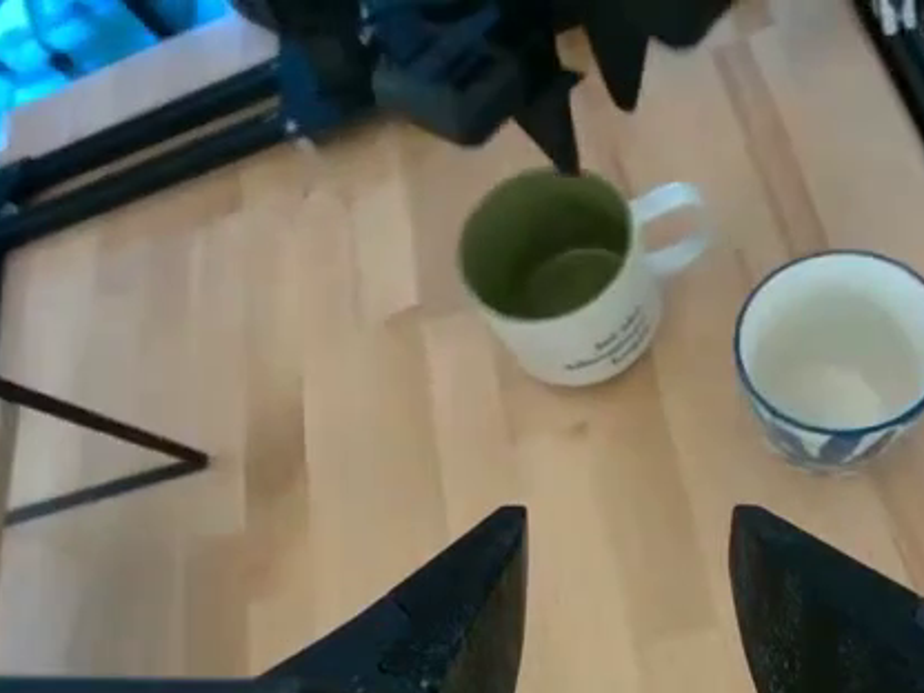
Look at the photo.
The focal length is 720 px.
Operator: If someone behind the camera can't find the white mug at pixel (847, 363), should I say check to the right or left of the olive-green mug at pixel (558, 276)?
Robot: Right
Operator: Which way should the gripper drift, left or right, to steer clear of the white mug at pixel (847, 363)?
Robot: Left
